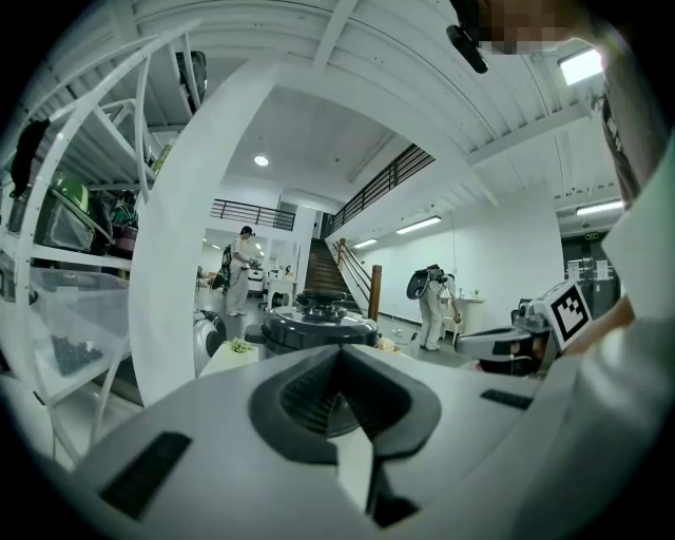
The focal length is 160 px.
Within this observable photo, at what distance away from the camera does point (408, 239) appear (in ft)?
13.17

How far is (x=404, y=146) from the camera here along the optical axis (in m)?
3.80

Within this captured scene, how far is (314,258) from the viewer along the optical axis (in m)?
2.70

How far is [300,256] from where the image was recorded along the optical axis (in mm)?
2735

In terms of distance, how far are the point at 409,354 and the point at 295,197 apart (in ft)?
24.59

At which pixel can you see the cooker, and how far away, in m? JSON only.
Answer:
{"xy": [317, 323], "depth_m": 0.254}

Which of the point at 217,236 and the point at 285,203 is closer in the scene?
the point at 217,236

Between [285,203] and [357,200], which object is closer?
[357,200]

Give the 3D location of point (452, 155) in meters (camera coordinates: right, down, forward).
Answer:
(1.372, -1.349, 1.381)

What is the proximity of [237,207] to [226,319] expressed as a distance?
5.15m

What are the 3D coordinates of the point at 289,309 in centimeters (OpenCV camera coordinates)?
(-10.2, 8.7, 32.7)

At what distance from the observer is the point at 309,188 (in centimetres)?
649.1

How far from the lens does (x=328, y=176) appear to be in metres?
6.52

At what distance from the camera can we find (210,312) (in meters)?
1.12

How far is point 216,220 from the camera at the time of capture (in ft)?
16.64

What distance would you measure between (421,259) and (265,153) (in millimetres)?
6435

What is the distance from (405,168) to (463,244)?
1980 millimetres

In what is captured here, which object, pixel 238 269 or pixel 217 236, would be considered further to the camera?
pixel 217 236
